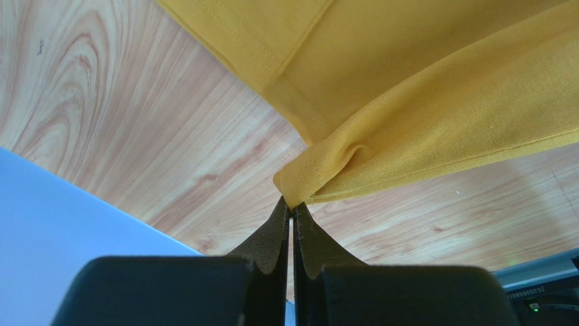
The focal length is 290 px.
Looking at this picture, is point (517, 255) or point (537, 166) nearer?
point (537, 166)

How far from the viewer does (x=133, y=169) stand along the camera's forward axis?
249mm

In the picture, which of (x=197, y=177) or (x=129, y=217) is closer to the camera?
(x=197, y=177)

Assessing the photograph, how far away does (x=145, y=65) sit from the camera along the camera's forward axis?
0.182 meters

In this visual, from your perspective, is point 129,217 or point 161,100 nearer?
point 161,100

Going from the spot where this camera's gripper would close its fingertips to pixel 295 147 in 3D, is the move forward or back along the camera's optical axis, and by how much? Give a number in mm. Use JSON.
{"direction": "forward", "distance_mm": 61}

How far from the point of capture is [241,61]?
0.169m

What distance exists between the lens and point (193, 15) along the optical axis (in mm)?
157

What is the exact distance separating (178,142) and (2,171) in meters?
0.193

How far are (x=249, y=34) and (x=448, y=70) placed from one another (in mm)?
103

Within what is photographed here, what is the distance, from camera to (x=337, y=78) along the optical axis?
6.65 inches

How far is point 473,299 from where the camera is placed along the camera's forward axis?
0.031 meters

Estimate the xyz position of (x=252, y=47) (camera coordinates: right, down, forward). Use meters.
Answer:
(-0.023, -0.066, 0.163)

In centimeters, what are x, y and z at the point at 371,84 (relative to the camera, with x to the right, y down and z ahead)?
(4.5, -4.7, 16.8)

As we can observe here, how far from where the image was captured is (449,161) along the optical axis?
0.474ft

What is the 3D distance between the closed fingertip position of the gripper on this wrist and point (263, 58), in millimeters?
83

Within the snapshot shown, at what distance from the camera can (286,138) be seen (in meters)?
0.206

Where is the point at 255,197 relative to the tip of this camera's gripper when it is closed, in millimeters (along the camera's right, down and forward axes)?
(-32, 8, 103)

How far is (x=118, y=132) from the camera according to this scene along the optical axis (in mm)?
223

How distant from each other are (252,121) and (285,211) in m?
0.098

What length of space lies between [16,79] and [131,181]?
10.6 centimetres

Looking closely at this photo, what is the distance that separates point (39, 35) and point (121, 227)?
20.1 centimetres

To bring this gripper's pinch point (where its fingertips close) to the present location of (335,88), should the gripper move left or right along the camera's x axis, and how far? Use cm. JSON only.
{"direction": "right", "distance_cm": 2.5}

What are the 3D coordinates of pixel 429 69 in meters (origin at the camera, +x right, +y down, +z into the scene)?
(0.064, -0.045, 0.136)

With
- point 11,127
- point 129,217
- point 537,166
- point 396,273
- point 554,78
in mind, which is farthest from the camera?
point 129,217

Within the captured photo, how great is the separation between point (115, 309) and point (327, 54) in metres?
0.156

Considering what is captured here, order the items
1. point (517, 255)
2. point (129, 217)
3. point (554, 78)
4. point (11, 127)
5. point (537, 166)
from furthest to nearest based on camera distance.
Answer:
point (129, 217) > point (517, 255) > point (11, 127) > point (537, 166) > point (554, 78)
